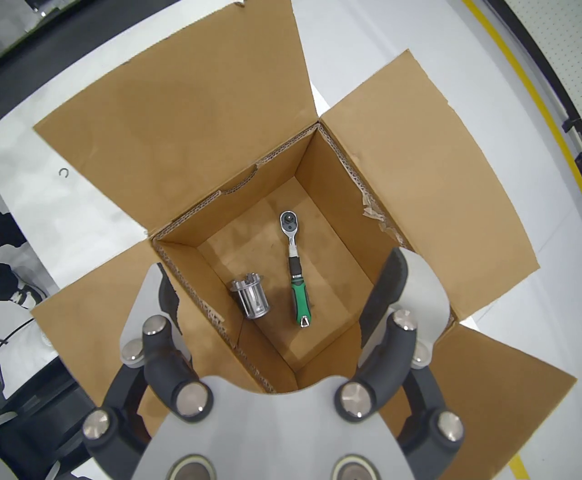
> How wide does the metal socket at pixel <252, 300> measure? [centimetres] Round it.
about 4 centimetres
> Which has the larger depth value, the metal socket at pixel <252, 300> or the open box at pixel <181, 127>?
the metal socket
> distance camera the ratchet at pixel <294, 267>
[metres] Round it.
about 0.38 metres
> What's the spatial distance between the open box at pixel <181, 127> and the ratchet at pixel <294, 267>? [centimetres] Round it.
about 26 centimetres
